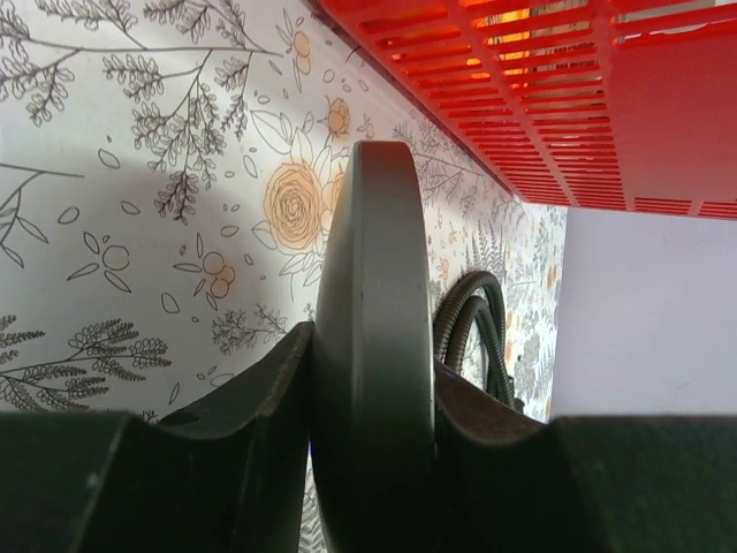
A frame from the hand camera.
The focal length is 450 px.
Input: please estimate depth for the point at (39, 297)
A. 3.3 in B. 4.7 in
Output: B. 4.7 in
Input: Quick one: depth of the point at (582, 280)?
A. 32.7 in B. 59.1 in
Output: A. 32.7 in
Input: How much more distant from the viewpoint is the point at (635, 399) than the point at (420, 252)?
A. 12.7 in B. 2.8 in C. 5.9 in D. 27.1 in
Output: D. 27.1 in
Input: Need depth of the point at (162, 328) from the camera.
A. 12.2 in B. 6.0 in
Output: B. 6.0 in
Input: Seen from the camera, which is farther off, the point at (484, 216) or the point at (157, 311)?
A. the point at (157, 311) B. the point at (484, 216)
Output: B. the point at (484, 216)
Input: What's the length of the vector from the point at (157, 311) to the point at (635, 399)?
A. 109.0 in B. 49.8 in C. 33.7 in D. 73.7 in
Output: C. 33.7 in
